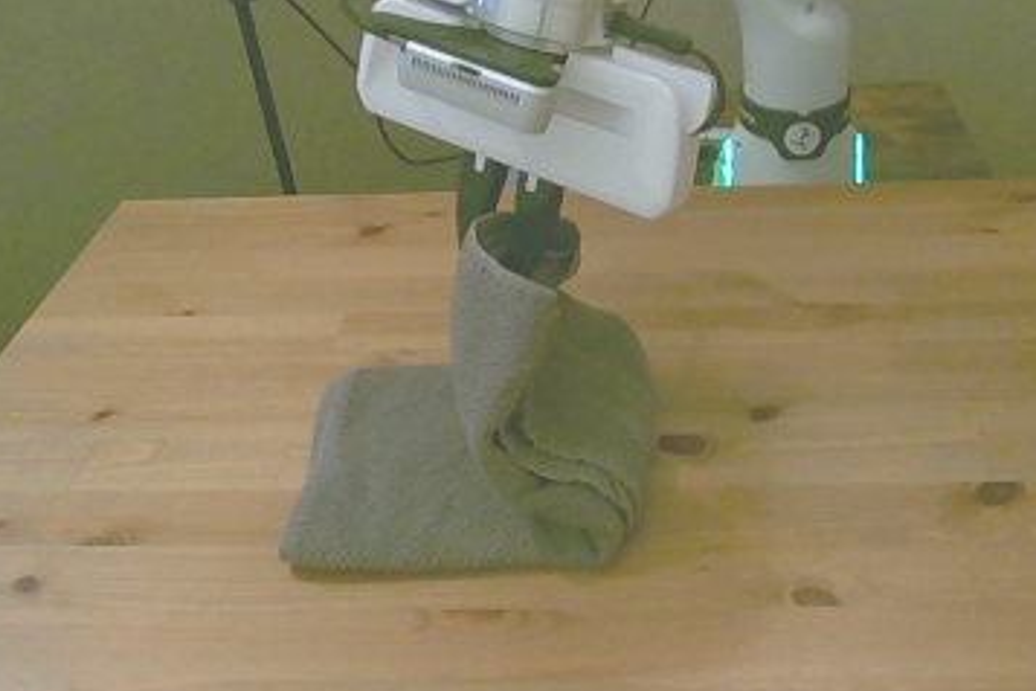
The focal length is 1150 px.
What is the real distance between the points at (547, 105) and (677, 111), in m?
0.07
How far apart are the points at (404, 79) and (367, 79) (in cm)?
2.5
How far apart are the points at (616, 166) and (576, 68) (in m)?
0.06
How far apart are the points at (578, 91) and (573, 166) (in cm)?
4.0
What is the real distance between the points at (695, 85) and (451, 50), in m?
0.14
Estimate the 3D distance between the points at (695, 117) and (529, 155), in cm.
9.4
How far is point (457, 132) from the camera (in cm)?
63.5
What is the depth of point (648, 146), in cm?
58.9
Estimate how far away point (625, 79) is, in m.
0.58
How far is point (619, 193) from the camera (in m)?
0.60
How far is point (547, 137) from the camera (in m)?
0.61
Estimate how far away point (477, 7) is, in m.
0.58
